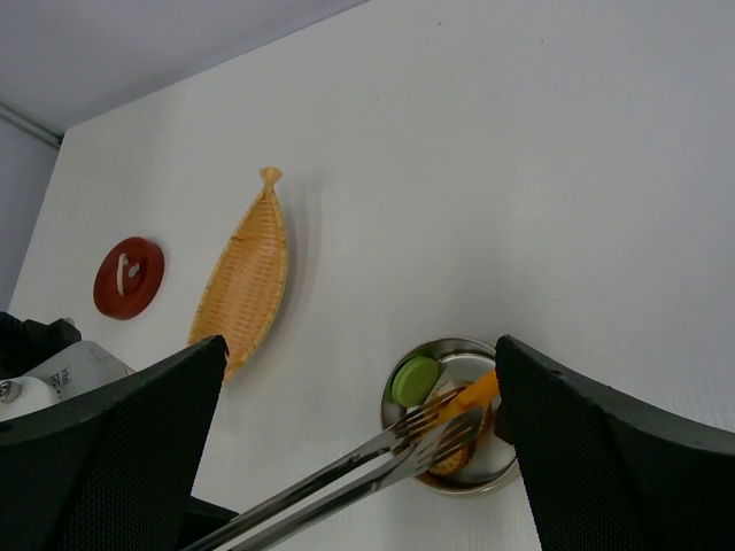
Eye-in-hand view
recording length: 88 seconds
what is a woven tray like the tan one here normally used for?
holding or serving food
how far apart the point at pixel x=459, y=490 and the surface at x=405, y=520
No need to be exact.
8 cm
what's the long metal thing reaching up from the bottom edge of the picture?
metal tongs with fork-like ends
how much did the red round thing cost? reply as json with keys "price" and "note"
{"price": null, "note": "can't tell the price from the photo"}
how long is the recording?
88 seconds
